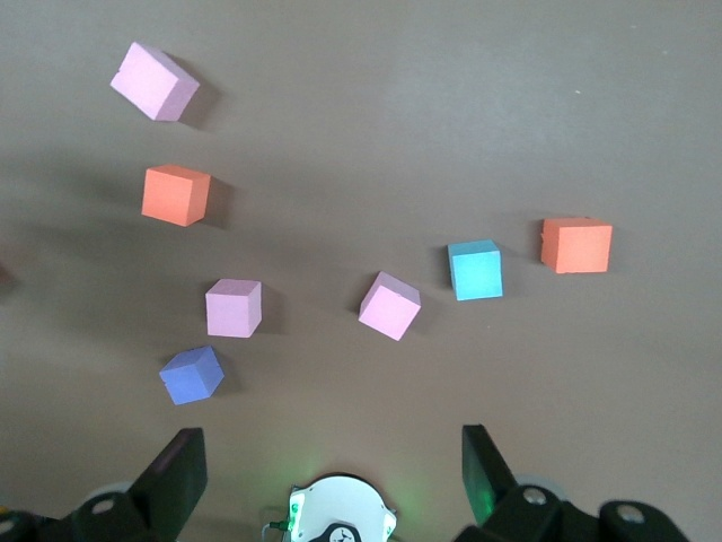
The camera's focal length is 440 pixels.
Estimate how far from the lens the spot at 112,172 is.
a: 35cm
b: 61cm
c: 106cm
d: 184cm
b

Estimate how far from the lens the spot at 390,241 is.
a: 120cm
b: 472cm
c: 238cm
d: 61cm
d

What's the range from the camera to the spot at 623,115?
a: 114cm
b: 25cm
c: 53cm
c

